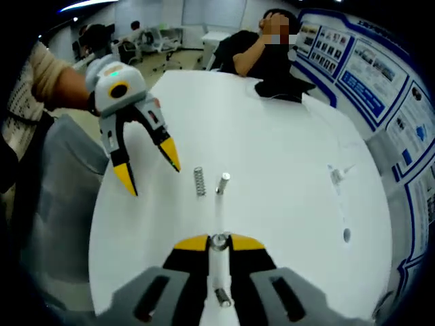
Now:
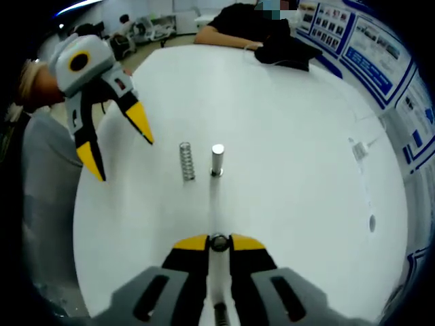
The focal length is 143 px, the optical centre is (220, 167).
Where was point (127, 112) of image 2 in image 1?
[161, 144]
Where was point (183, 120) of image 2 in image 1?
[195, 148]
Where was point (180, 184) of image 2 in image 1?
[194, 198]
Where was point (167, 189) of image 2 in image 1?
[184, 201]
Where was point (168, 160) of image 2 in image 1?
[185, 179]
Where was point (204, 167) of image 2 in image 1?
[212, 186]
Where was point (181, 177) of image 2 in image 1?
[195, 193]
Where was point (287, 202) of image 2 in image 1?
[272, 215]
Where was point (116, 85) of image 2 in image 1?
[149, 117]
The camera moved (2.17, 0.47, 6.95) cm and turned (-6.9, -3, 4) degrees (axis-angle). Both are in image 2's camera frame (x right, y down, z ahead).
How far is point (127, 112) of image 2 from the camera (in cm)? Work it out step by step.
In image 1: (161, 144)
Lens distortion: too large to triangulate
Depth by eye ≈ 12.0 cm
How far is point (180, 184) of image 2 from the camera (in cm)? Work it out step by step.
In image 1: (194, 198)
Lens distortion: small
Without the rotation = (194, 198) rotated by (6.9, 3, -4) degrees = (204, 182)
Parallax in x = 204 − 180 = 24 px
Pixels from centre = 204 − 220 = -16 px
Depth = (focal length × move right − pixels from centre × move ahead) / parallax = (143 × 2.17 − (-16) × 6.95) / 24 = (310.31 − (-111.2)) / 24 = 421.51 / 24 = 17.6 cm
